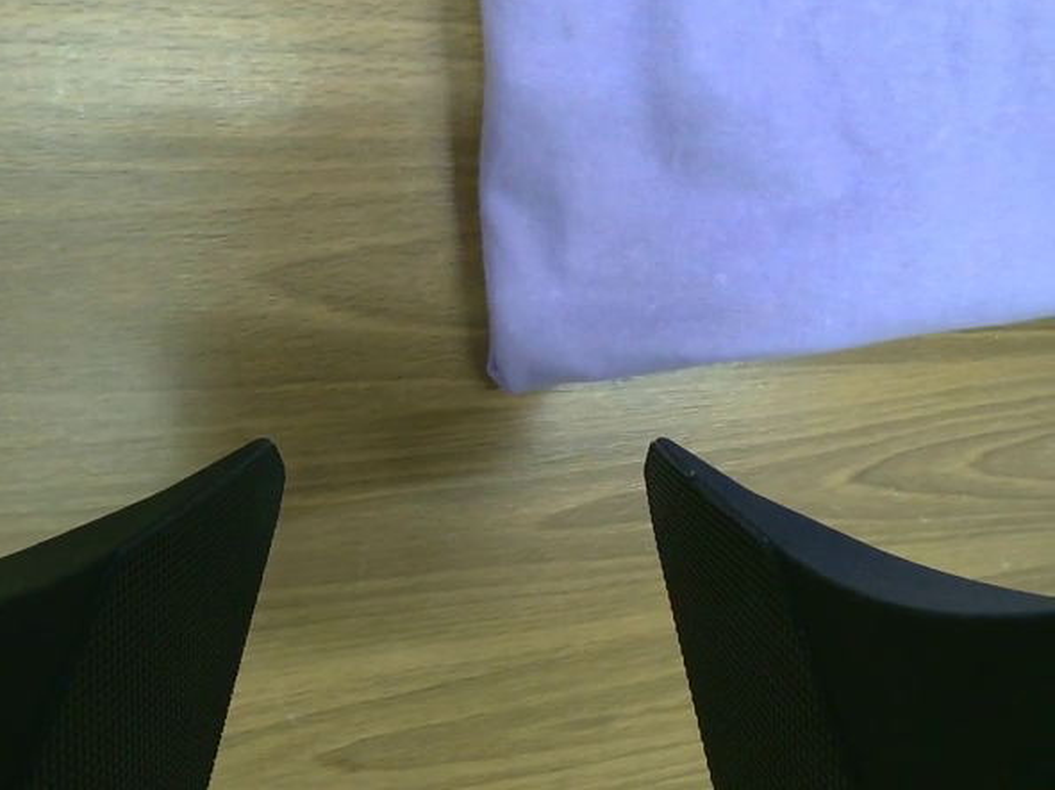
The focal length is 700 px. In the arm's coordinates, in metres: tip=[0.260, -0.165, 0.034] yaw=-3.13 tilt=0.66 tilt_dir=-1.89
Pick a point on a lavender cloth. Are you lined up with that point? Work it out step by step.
Lavender cloth: pixel (766, 143)
Going straight down, the gripper lands at: (439, 411)
Gap right in the image: about 0.076 m
Gap up in the image: about 0.063 m
Image right, in the arm's axes = (cos(yaw), sin(yaw)) = (cos(-3.13), sin(-3.13)) = (-1.000, -0.012)
Image up, in the arm's axes = (-sin(yaw), cos(yaw)) = (0.012, -1.000)
Move = gap right * image right + gap up * image up = 0.076 * (-1.000, -0.012) + 0.063 * (0.012, -1.000) = (-0.075, -0.064) m
Goal = tip + move = (0.260, -0.165) + (-0.075, -0.064) = (0.185, -0.229) m
Length of the move = sqrt((-0.075)^2 + (-0.064)^2) = 0.099 m
Lined up (within 0.02 m)? 0.099 >= 0.02, so no
